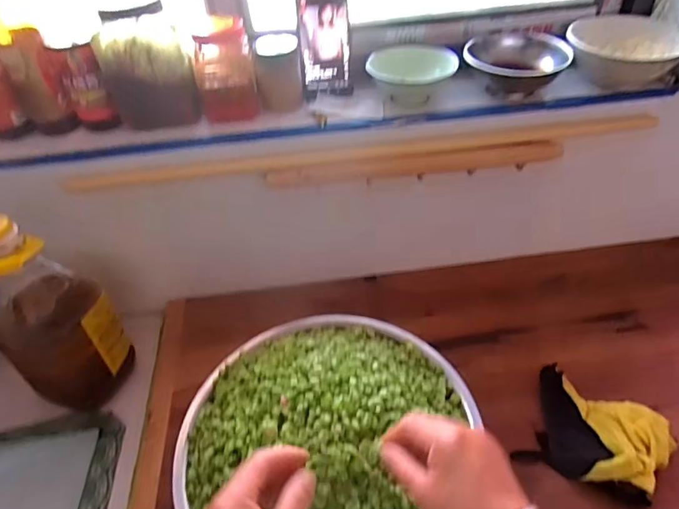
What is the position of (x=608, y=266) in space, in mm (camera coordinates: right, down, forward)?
(467, 21, 855)

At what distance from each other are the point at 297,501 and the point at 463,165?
533 millimetres

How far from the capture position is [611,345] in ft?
2.44

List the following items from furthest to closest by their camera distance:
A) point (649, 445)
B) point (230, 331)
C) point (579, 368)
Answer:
point (230, 331) > point (579, 368) > point (649, 445)

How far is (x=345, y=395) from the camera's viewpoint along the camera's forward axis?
1.678 ft

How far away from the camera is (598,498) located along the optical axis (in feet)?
1.96

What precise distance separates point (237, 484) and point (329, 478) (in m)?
0.15

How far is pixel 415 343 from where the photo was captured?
653mm

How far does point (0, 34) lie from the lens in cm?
63.8

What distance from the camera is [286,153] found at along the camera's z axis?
0.69 m

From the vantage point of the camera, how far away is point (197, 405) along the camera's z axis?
605mm

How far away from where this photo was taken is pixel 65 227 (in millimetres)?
767

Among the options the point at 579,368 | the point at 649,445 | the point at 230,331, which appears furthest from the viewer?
the point at 230,331

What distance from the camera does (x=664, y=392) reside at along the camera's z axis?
27.10 inches

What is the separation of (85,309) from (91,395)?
5.93 inches

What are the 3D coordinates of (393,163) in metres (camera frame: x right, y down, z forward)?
(0.081, -0.136, 0.727)

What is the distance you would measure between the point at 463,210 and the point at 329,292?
0.27 metres

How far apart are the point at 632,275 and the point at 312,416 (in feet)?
2.09

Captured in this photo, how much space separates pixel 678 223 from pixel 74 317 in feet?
3.31

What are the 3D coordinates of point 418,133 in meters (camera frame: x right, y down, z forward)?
(0.115, -0.174, 0.707)

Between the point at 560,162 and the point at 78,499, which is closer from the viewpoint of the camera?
the point at 78,499

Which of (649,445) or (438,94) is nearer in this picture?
(649,445)

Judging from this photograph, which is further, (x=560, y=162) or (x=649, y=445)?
(x=560, y=162)
